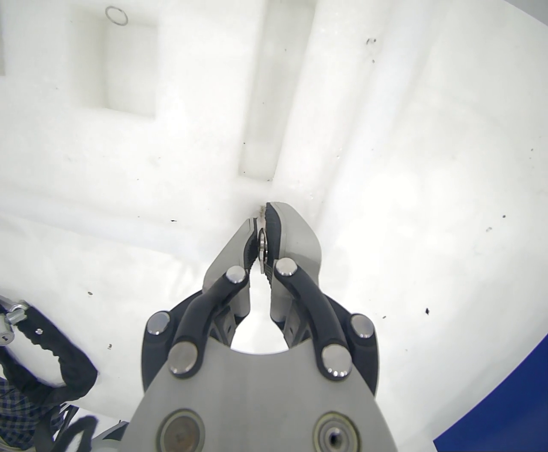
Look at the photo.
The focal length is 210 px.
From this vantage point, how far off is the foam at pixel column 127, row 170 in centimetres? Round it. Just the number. 13
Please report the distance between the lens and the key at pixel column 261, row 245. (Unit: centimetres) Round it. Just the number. 11
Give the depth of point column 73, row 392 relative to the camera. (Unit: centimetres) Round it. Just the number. 24
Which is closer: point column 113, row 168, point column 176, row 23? point column 176, row 23
